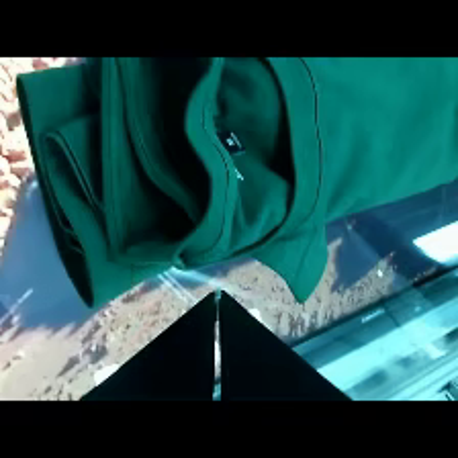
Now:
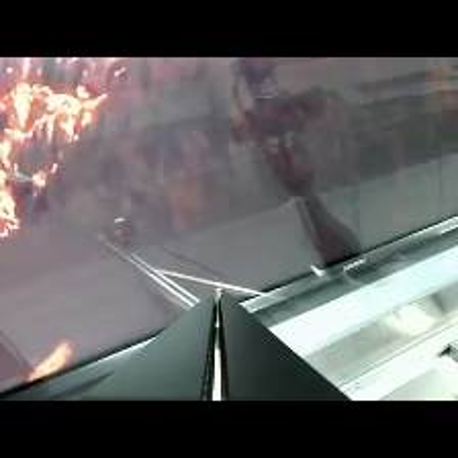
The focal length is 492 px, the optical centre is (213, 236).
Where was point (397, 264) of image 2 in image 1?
[413, 310]
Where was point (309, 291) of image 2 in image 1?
[329, 343]
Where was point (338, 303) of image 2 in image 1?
[355, 354]
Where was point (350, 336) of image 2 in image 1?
[363, 381]
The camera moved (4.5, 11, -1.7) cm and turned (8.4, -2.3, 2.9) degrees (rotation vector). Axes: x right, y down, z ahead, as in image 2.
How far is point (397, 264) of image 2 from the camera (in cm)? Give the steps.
Match in image 1: (413, 310)
Lens distortion: small
Without the rotation = (413, 310) rotated by (-8.4, 2.3, -2.9) degrees = (449, 377)
Shift in y = 377 - 264 = 113 px
Pixels from centre = 377 - 236 = 141 px
Depth = (focal length * move down - pixels from centre * move ahead) / shift = (492 * 11 - 141 * (-1.7)) / 113 = (5412 - (-239.7)) / 113 = 5651.7 / 113 = 50.0 cm
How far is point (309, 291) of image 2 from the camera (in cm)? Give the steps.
Match in image 1: (329, 343)
Lens distortion: small
Without the rotation = (329, 343) rotated by (-8.4, 2.3, -2.9) degrees = (363, 416)
Shift in y = 416 - 291 = 125 px
Pixels from centre = 416 - 236 = 180 px
Depth = (focal length * move down - pixels from centre * move ahead) / shift = (492 * 11 - 180 * (-1.7)) / 125 = (5412 - (-306)) / 125 = 5718 / 125 = 45.7 cm
